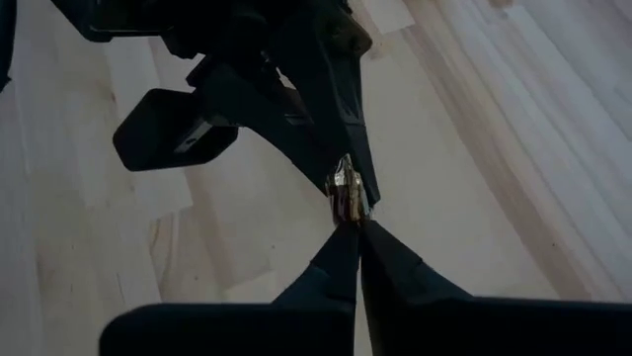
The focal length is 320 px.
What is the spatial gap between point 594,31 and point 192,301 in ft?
1.561

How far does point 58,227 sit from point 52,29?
223mm

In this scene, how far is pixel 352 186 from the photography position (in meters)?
0.119

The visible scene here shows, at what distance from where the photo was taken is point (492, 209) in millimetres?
278

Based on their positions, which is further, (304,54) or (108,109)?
(108,109)

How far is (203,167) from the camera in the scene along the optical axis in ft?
0.959

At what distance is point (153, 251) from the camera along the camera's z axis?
0.269 metres

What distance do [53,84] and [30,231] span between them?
0.150 metres

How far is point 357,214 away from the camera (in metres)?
0.113

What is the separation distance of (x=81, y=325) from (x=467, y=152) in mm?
357

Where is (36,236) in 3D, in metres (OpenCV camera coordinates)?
(-0.244, 0.049, 0.274)

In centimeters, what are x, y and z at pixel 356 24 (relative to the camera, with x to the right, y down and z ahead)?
(1.6, -6.3, 13.0)

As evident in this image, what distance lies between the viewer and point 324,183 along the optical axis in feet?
0.439

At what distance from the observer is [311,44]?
0.119 metres

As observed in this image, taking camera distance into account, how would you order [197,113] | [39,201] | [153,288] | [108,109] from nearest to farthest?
[197,113] → [153,288] → [39,201] → [108,109]

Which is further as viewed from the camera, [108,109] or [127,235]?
[108,109]

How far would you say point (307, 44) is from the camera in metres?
0.119
